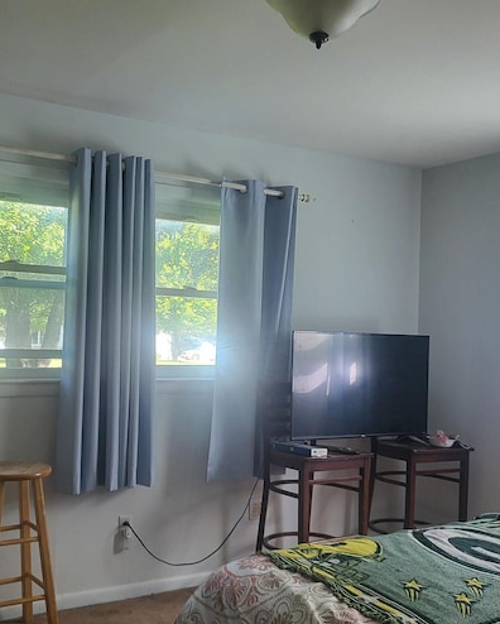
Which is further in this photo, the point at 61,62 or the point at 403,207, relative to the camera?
the point at 403,207

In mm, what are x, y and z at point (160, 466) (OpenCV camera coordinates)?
(-462, 802, 3747)

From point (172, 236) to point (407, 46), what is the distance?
1639 millimetres

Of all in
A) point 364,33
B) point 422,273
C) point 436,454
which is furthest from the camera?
point 422,273

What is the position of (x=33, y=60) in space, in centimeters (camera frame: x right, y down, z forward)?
(-87, -101, 290)

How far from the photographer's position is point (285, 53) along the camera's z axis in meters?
2.82

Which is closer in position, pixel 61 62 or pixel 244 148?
pixel 61 62

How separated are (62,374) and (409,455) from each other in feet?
6.21

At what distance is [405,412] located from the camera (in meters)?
4.19

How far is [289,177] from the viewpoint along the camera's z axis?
423cm

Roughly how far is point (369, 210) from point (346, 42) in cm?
193

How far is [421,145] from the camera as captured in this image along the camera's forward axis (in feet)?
13.7

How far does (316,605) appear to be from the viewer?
73.9 inches

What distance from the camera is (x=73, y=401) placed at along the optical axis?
3305mm

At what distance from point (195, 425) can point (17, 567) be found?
1.12 m

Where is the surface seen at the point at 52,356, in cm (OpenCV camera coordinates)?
(-97, 22, 351)

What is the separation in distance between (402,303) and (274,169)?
123cm

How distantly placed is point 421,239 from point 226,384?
1.75 m

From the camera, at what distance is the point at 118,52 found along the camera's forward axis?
2.83m

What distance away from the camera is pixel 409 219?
4724 millimetres

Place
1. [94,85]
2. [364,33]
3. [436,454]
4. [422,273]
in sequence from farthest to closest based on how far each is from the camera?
[422,273]
[436,454]
[94,85]
[364,33]

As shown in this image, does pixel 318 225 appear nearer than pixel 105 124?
No

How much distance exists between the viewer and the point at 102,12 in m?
2.46
